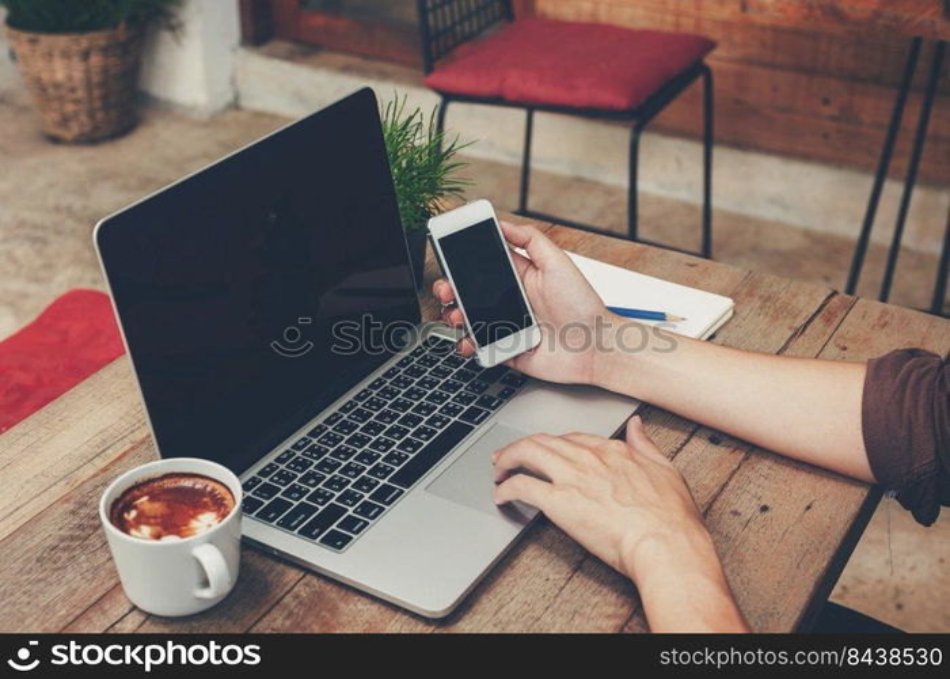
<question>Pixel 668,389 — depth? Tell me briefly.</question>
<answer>It's roughly 4.2 ft from the lens.</answer>
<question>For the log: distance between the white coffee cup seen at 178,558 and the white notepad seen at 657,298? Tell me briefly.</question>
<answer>roughly 1.7 ft</answer>
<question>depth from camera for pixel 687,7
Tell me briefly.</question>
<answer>Approximately 8.7 ft.</answer>
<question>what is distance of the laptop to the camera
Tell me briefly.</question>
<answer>Approximately 4.2 ft.</answer>
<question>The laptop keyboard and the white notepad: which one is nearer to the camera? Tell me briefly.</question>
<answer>Pretty sure it's the laptop keyboard.</answer>
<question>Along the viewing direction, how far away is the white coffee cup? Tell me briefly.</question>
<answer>3.4 ft, roughly.</answer>
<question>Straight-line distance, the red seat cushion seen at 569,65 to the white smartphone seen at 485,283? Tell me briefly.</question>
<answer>Roughly 3.1 ft.</answer>
